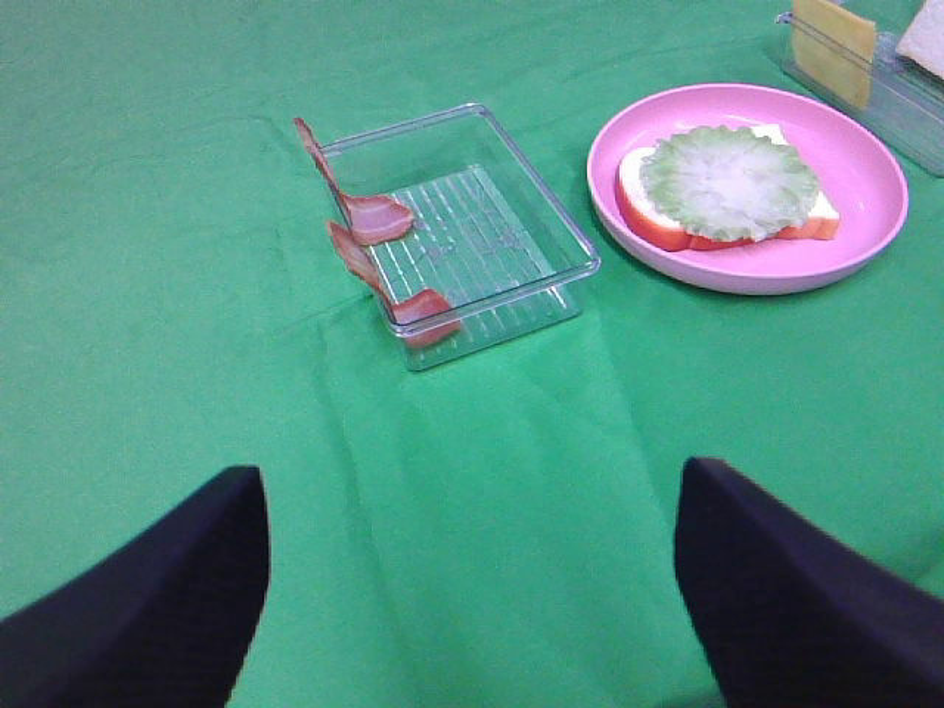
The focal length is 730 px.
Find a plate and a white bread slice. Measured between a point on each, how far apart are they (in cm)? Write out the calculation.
Plate: pixel (860, 176), depth ≈ 52.1 cm
White bread slice: pixel (660, 229), depth ≈ 49.1 cm
Difference in the image plane ≈ 15.5 cm
Depth difference = 52.1 - 49.1 = 3.0 cm
Total distance = √(difference in the image plane² + depth difference²) = √(15.5² + 3.0²) = 15.8 cm
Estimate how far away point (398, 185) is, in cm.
56.3
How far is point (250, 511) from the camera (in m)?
0.110
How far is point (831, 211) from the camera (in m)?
0.487
